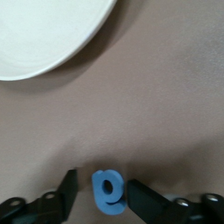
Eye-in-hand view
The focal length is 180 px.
How about the small flat mid-blue foam letter @ <109, 191>, does it exceed 1.9 inches across? Reply YES or NO. -> NO.
